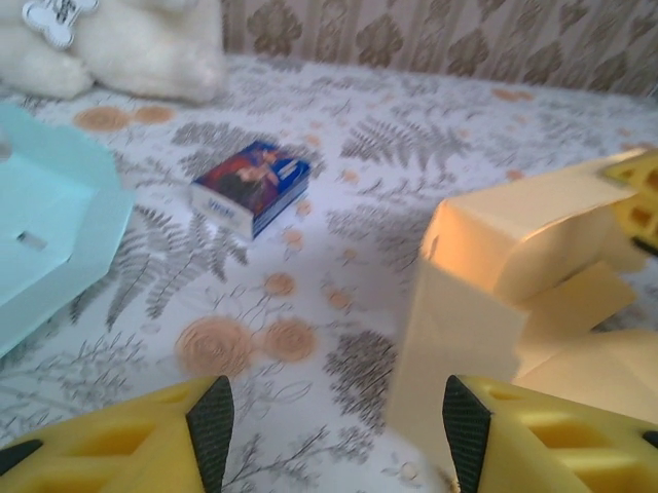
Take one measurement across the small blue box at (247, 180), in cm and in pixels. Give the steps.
Physical size: about 5.3 cm
Edge pixels: (227, 159), (277, 213)
Apparent size = sqrt((277 - 227)^2 + (213 - 159)^2) = 74 px
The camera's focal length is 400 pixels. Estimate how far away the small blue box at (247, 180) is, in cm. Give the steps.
Depth = focal length * physical size / apparent size = 400 * 5.3 / 74 = 28.6 cm
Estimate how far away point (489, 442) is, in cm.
6.9
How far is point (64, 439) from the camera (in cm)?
6.4
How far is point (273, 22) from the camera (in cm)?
48.7
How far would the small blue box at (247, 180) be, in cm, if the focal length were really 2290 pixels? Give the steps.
Depth = focal length * physical size / apparent size = 2290 * 5.3 / 74 = 164.0 cm
